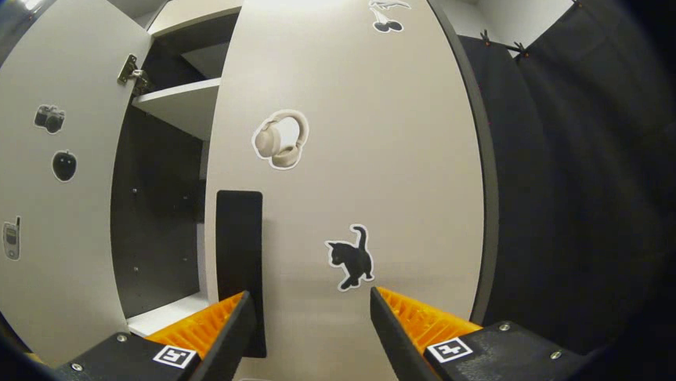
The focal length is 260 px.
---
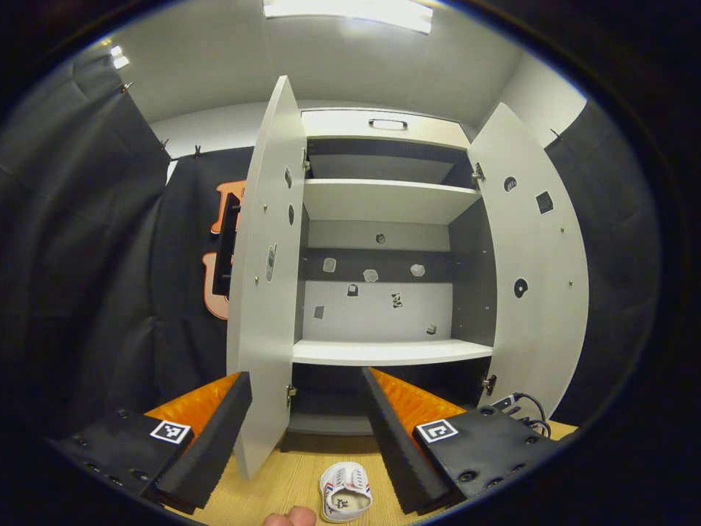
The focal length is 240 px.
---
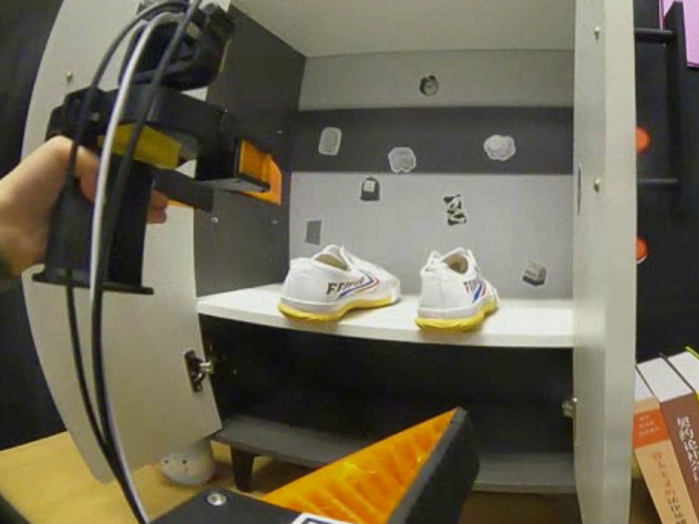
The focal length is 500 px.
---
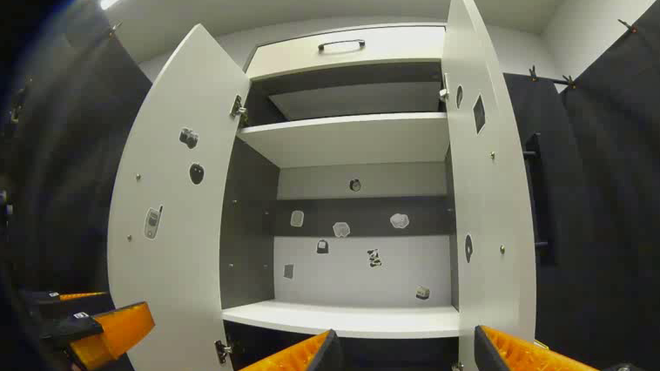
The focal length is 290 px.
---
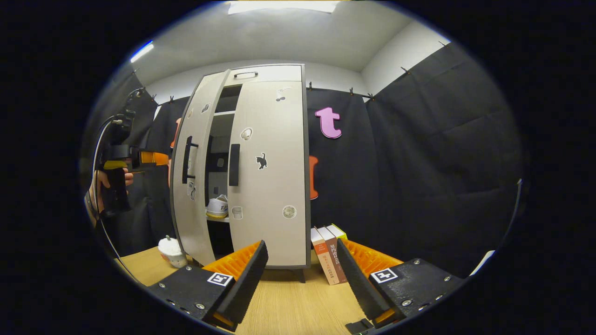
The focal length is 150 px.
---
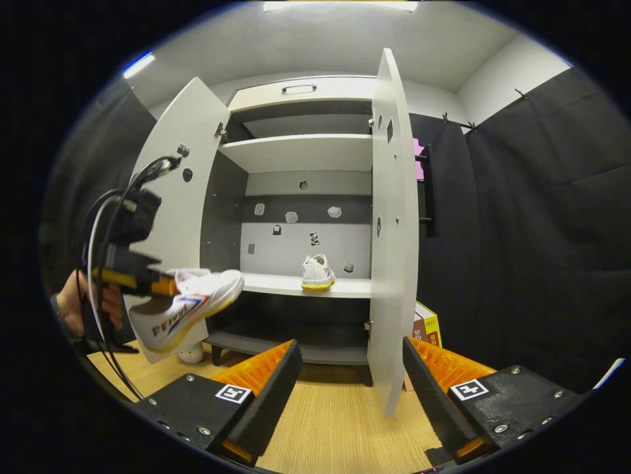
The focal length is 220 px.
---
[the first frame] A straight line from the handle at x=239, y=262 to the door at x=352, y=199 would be 11 cm long.
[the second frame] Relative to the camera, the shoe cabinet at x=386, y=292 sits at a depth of 75 cm.
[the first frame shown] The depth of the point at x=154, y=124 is 37 cm.
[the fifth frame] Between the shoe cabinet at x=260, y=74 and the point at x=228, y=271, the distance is 75 cm.
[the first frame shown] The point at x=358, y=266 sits 21 cm from the camera.
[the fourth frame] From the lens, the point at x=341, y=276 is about 73 cm away.
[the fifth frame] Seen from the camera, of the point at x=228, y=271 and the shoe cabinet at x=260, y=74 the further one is the shoe cabinet at x=260, y=74.
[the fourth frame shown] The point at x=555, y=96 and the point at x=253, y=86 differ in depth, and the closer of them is the point at x=253, y=86.
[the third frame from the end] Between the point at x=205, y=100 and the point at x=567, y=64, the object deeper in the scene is the point at x=567, y=64.
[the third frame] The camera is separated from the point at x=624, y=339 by 21 cm.
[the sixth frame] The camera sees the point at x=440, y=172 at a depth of 88 cm.
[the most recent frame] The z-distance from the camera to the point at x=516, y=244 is 57 cm.
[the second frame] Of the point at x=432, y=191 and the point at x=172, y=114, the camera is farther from the point at x=172, y=114.
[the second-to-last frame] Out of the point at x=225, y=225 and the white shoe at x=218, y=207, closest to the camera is the white shoe at x=218, y=207.
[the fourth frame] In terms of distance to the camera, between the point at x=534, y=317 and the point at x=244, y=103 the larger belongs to the point at x=244, y=103.
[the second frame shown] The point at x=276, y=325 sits 32 cm from the camera.
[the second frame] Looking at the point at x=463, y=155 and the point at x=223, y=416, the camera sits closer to the point at x=223, y=416.
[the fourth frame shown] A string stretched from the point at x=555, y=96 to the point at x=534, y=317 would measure 123 cm.
